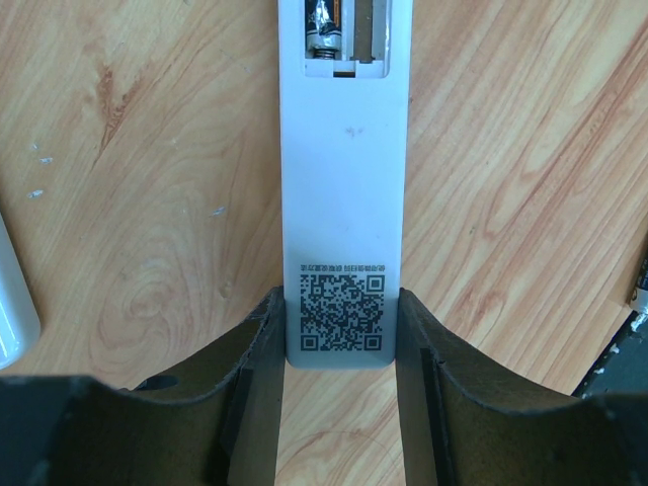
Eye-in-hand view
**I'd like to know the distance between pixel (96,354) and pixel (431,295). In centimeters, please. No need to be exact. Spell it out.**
twelve centimetres

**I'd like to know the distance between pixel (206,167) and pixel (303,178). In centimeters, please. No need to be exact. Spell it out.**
four centimetres

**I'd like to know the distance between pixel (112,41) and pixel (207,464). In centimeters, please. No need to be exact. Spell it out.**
twelve centimetres

